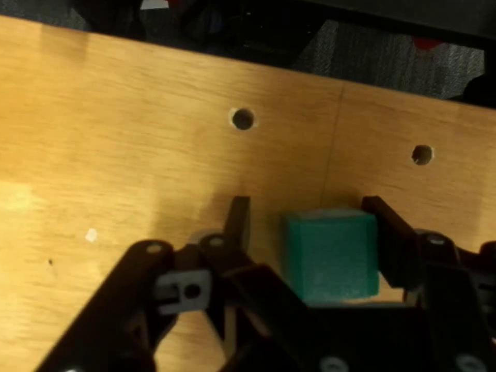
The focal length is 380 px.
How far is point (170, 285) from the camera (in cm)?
11.0
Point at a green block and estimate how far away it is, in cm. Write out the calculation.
Pixel: (330, 256)
Opposite edges: (283, 257), (376, 255)
Apparent size = sqrt((376 - 283)^2 + (257 - 255)^2) = 93 px
Physical size: about 3.6 cm
Distance from the camera = focal length * physical size / apparent size = 380 * 3.6 / 93 = 14.7 cm
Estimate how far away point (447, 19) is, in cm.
16.6
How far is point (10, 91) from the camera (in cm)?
15.7
